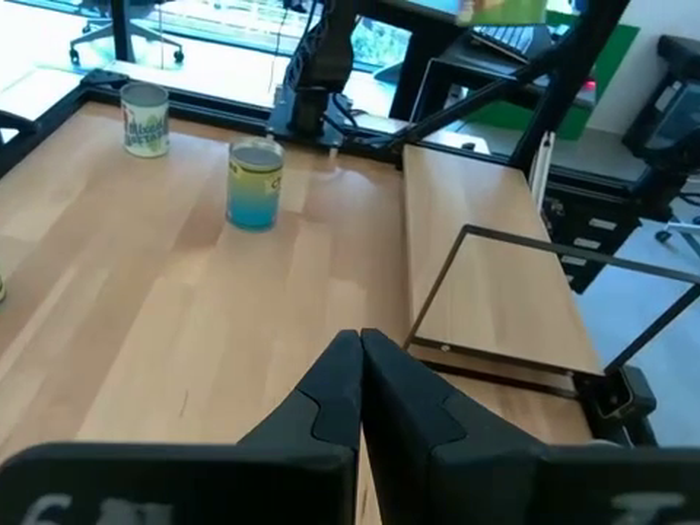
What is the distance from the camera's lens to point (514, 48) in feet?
3.81

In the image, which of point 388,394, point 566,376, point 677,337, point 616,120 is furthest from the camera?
point 616,120

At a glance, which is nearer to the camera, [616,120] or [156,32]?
[156,32]

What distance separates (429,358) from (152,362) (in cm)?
27.8

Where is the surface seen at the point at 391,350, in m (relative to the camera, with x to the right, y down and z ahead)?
(0.008, 0.017, 0.093)

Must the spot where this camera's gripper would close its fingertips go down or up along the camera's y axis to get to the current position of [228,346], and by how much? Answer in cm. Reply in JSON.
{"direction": "down", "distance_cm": 6.4}

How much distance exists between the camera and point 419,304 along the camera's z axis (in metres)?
0.50

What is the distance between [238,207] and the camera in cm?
57.5

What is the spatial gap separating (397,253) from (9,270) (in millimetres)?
453

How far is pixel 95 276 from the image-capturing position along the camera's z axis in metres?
0.48

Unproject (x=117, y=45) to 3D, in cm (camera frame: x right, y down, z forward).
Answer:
(-109.7, -102.2, 212.9)

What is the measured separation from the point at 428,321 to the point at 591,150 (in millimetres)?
3339

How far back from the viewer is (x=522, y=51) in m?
1.17

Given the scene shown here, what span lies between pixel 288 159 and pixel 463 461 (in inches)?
28.78

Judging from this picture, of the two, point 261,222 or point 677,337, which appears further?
point 677,337

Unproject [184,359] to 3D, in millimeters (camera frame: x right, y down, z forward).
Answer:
(-159, 93, 438)

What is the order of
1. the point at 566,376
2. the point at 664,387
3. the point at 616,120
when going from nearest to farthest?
the point at 566,376, the point at 664,387, the point at 616,120

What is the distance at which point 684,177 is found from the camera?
2.610 ft

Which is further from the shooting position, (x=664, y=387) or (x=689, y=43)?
(x=689, y=43)

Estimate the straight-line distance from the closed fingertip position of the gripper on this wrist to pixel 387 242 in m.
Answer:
0.54

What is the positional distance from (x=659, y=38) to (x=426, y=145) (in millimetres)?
3147

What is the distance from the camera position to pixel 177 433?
384mm

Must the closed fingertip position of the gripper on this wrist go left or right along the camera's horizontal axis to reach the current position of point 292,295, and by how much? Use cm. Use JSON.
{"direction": "left", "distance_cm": 6.7}

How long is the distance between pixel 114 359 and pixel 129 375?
0.94 inches

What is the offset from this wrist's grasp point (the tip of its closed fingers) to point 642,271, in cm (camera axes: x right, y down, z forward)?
(23.3, -1.2, 28.7)

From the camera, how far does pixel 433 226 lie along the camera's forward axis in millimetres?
616

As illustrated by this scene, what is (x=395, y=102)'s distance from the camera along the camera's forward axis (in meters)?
1.23
